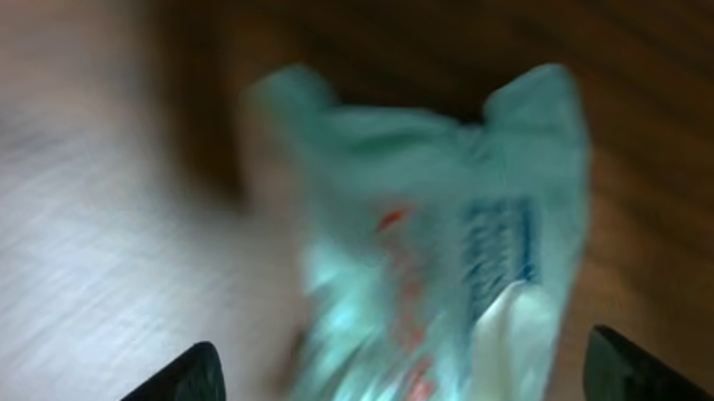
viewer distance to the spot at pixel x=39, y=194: 11.6 centimetres
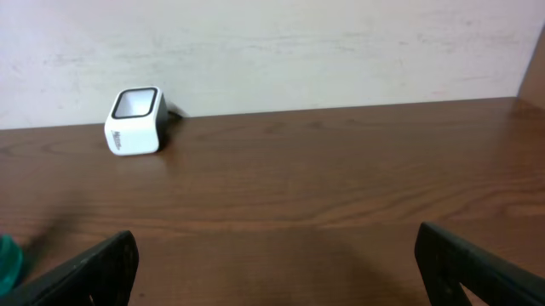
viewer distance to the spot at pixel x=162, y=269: 27.8 centimetres
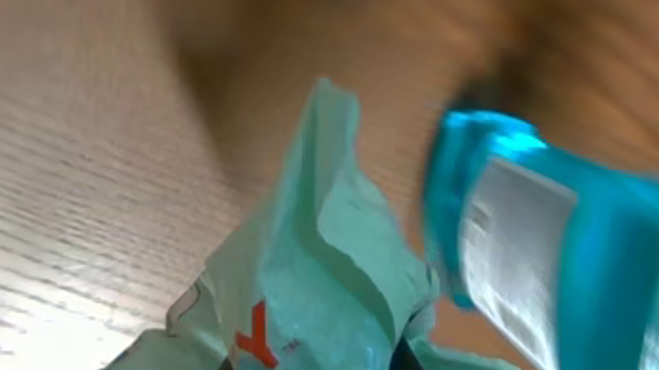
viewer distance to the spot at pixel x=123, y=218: 23.3 centimetres
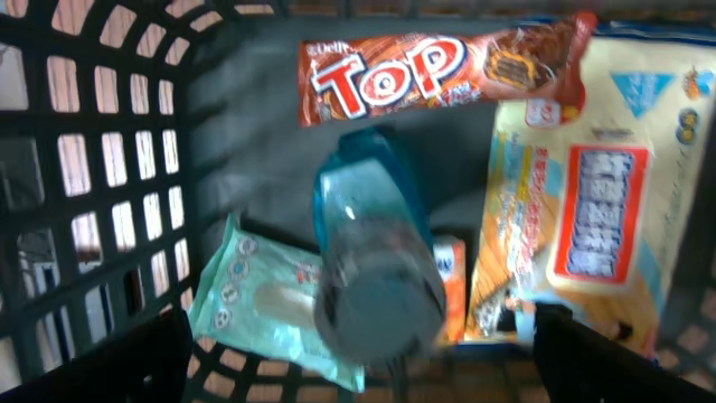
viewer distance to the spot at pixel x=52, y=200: 14.6 centimetres
